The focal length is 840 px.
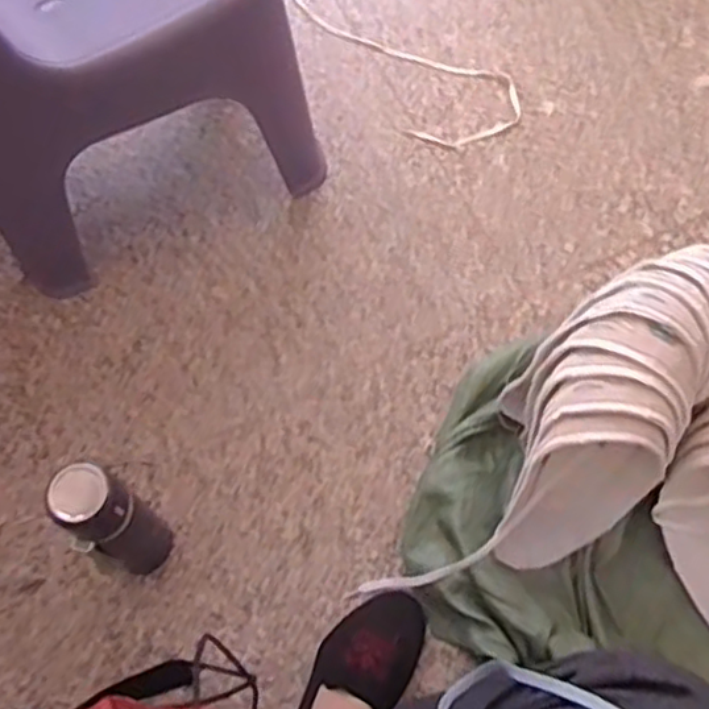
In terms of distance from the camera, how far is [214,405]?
39.49 inches

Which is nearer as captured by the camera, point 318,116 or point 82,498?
point 82,498

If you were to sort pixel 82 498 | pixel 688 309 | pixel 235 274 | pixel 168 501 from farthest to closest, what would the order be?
pixel 235 274, pixel 168 501, pixel 688 309, pixel 82 498

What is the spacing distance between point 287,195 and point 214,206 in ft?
0.33

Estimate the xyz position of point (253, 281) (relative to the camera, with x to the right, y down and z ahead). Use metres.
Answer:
(-0.129, -0.094, 1.071)

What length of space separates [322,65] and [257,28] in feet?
1.07

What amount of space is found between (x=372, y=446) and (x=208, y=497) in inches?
7.79

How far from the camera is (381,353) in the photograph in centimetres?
103.3

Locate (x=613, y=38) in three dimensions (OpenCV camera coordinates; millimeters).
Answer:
(381, -465, 1228)

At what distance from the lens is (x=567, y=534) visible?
3.002 feet

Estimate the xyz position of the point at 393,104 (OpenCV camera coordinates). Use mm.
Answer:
(55, -356, 1187)

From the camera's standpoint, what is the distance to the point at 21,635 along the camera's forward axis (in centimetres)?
89.3

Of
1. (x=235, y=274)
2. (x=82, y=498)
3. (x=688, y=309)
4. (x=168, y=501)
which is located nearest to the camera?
(x=82, y=498)

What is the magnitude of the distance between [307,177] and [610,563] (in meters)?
0.61

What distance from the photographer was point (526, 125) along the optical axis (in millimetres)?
1166

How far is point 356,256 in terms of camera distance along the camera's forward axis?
108.8 centimetres

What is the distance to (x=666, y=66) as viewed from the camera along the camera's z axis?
1.21m

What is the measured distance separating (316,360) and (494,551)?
0.31 m

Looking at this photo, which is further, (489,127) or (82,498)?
(489,127)

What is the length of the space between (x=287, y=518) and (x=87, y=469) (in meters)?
0.29

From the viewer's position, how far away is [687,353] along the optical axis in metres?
0.83

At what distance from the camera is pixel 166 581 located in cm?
92.4

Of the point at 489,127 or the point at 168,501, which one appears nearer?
the point at 168,501
